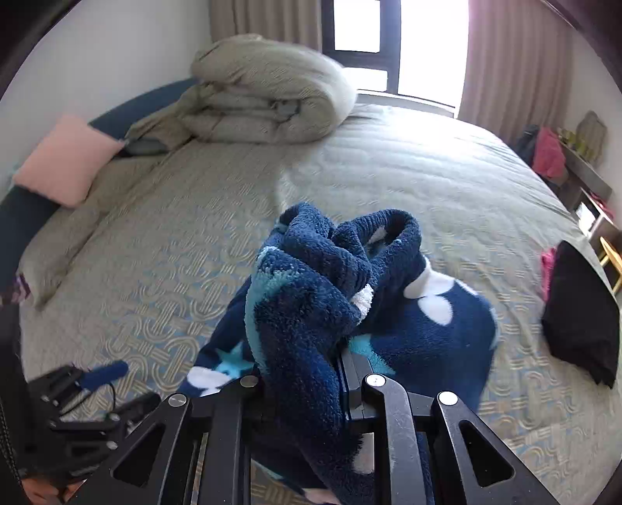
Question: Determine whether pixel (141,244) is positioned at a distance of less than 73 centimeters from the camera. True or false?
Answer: true

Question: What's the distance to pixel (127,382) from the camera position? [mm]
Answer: 229 millimeters

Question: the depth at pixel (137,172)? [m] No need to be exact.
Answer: 0.60 meters

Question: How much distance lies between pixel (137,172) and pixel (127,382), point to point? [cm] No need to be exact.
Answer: 70 centimeters

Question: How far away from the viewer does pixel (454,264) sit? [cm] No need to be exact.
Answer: 33 centimeters

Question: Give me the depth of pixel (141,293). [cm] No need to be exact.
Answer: 33 centimeters

